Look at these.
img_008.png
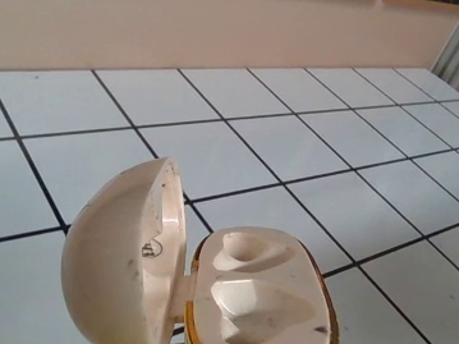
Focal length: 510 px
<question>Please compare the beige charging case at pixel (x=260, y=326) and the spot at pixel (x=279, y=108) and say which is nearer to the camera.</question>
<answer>beige charging case at pixel (x=260, y=326)</answer>
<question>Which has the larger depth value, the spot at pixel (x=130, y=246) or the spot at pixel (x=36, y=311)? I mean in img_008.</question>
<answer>spot at pixel (x=36, y=311)</answer>
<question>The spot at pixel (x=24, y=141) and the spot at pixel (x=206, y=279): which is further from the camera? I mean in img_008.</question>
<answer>spot at pixel (x=24, y=141)</answer>
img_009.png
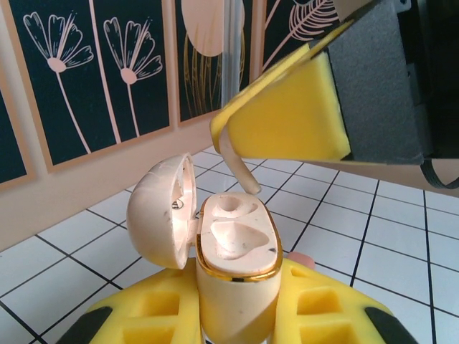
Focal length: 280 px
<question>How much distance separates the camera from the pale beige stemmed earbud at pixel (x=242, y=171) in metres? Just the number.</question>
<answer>0.106</answer>
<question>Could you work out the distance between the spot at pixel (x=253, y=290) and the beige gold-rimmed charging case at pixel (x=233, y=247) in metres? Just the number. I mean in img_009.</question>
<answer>0.015</answer>
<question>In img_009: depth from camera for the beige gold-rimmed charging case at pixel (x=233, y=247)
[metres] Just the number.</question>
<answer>0.076</answer>
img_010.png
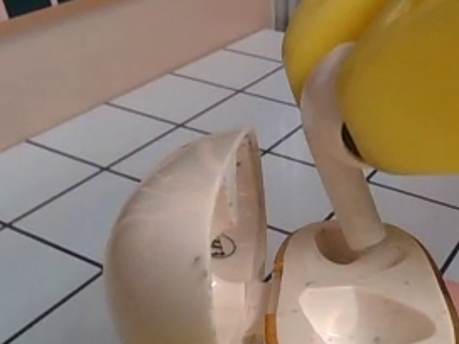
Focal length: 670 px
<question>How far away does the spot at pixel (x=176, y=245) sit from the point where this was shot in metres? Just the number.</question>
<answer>0.064</answer>
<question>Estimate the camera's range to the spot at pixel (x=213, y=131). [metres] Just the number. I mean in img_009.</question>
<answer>0.117</answer>
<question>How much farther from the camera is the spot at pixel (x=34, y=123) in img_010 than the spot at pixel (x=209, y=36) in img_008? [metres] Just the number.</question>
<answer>0.086</answer>
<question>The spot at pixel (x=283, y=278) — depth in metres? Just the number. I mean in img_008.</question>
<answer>0.082</answer>
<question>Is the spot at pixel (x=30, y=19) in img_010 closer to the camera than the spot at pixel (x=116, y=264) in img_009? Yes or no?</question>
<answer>No</answer>
